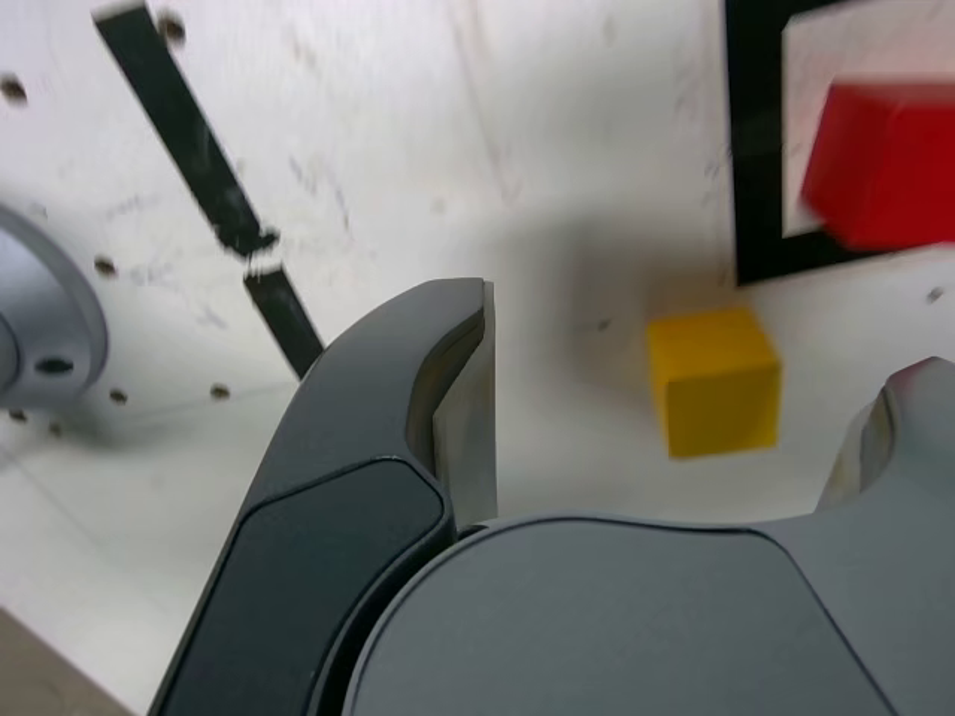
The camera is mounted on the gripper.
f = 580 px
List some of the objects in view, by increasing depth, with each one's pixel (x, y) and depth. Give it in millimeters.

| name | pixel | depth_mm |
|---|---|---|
| red cube | [881, 172] | 160 |
| yellow cube | [716, 375] | 202 |
| round silver metal object | [54, 330] | 236 |

